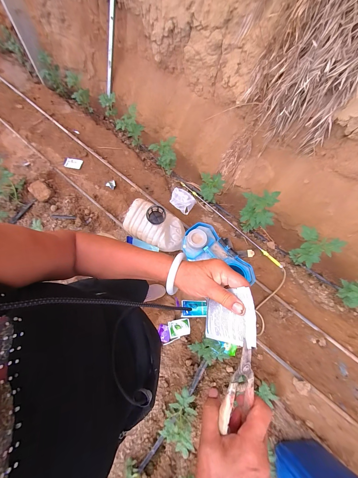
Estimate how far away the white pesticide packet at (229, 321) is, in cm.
31.0
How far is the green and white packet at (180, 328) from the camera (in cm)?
117.2
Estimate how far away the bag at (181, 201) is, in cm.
147.1
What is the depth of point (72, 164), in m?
1.59
